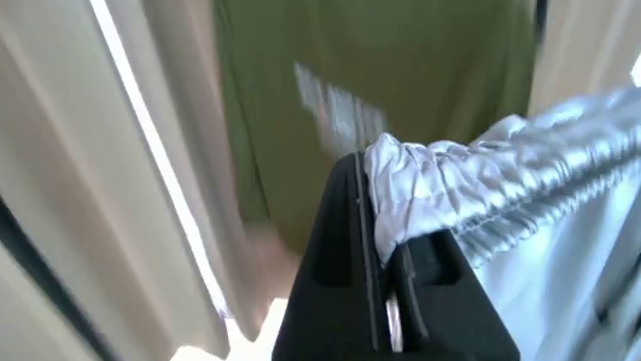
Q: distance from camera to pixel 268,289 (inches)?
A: ~37.3 in.
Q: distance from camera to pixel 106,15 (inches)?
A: ~17.6 in.
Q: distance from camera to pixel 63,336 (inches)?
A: ~29.9 in.
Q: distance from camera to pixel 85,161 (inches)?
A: ~22.8 in.
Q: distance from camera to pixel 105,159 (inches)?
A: ~22.6 in.
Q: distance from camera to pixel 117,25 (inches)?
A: ~17.9 in.
